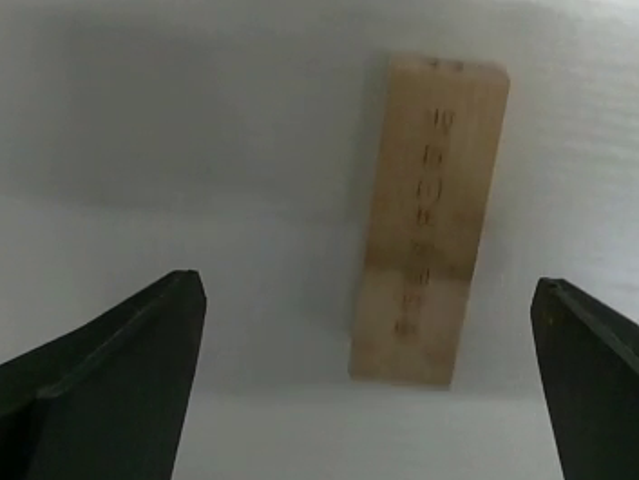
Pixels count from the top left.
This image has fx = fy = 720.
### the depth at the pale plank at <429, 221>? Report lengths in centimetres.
About 15 centimetres.

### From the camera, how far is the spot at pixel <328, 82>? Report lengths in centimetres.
About 15 centimetres.

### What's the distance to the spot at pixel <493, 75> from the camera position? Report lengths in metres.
About 0.14 metres.

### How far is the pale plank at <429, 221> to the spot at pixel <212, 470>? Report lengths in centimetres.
About 10 centimetres.

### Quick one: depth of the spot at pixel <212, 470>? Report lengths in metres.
About 0.20 metres.

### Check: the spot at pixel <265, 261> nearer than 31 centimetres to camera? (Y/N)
Y.

